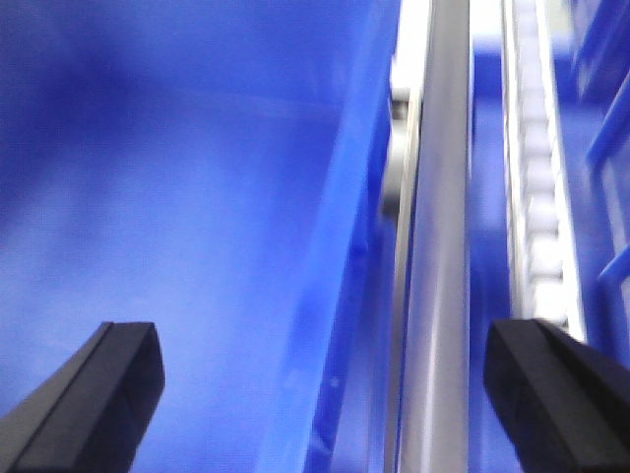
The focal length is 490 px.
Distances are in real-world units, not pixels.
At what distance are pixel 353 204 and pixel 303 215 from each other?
17.1cm

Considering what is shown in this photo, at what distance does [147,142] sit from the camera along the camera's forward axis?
419 millimetres

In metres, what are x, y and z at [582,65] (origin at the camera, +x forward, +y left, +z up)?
(0.467, -0.254, 0.147)

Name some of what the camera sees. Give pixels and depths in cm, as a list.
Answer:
- steel bar [438, 247]: 33.8 cm

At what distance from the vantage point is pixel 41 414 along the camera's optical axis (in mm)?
80

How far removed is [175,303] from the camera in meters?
0.345

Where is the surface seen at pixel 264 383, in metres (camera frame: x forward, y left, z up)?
(0.312, 0.032, -0.105)

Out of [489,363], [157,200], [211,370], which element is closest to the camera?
[489,363]

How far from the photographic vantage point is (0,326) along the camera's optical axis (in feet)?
1.123

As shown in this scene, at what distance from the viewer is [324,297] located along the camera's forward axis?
0.182 metres

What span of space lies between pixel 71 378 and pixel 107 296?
0.283 m

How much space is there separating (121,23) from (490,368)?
38.2cm

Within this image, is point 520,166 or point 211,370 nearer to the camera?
point 211,370

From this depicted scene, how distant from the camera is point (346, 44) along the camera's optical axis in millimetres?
349

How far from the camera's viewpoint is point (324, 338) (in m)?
0.176

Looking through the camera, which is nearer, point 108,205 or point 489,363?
point 489,363

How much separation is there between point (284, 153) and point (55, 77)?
21.9 centimetres

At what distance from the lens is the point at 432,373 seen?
29.5cm
